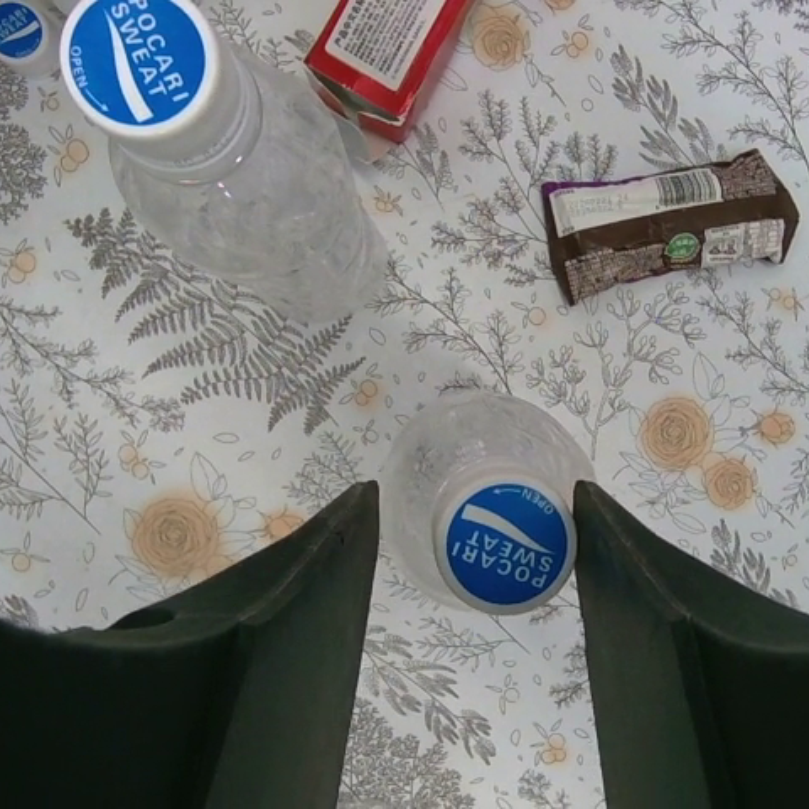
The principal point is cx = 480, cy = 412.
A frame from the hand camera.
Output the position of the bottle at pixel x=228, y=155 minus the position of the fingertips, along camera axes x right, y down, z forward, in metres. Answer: -0.053, -0.074, -0.008
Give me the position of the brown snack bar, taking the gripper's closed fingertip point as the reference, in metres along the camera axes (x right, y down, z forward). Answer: 0.116, -0.116, 0.175
